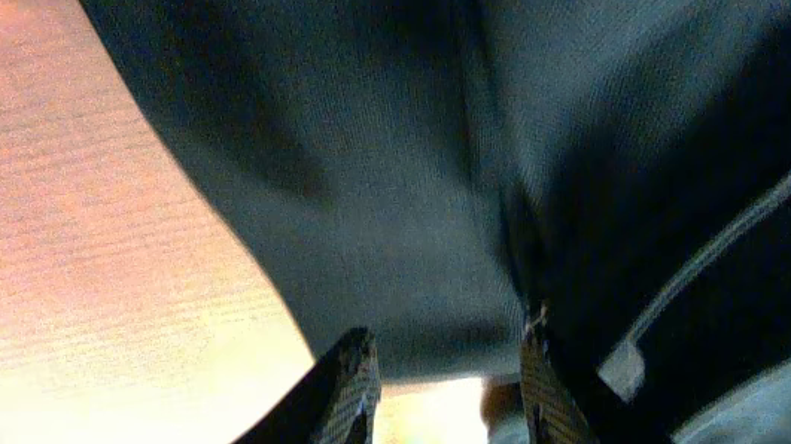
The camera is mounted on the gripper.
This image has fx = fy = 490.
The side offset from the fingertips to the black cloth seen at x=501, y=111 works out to 1.2 cm right.
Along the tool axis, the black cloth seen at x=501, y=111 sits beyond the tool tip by 3.0 cm.
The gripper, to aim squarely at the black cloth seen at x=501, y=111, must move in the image up.
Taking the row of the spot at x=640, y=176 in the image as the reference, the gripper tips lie below it.
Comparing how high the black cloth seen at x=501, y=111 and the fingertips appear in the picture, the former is higher.
